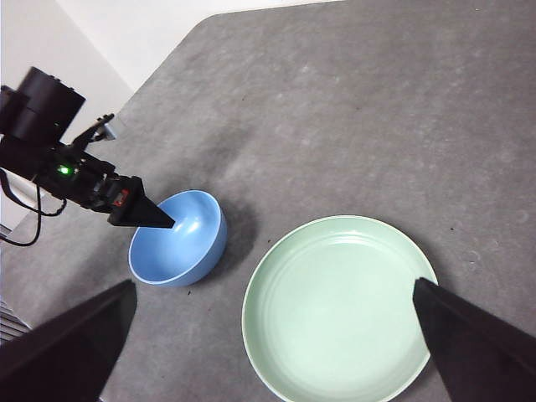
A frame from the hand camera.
Operator: How far is the plate at (332,332) from the tool's pointing line, up or down, in the wrist camera image, in centimeters?
Robot: 18.6 cm down
Operator: how far till the fingertips are even with the blue bowl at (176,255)
(in centimeters)
Robot: 34.4 cm
Operator: Which direction and how far sideways to align the fingertips with the plate at (332,332), in centimeters?
Robot: 5.6 cm to the right
Operator: Along the direction of approach, how far does the plate at (332,332) lie ahead of the tips, in centimeters?
Robot: 19.7 cm
Operator: State the lateral offset of the blue bowl with respect to the gripper tips. (in centimeters)
Robot: 13.3 cm to the left
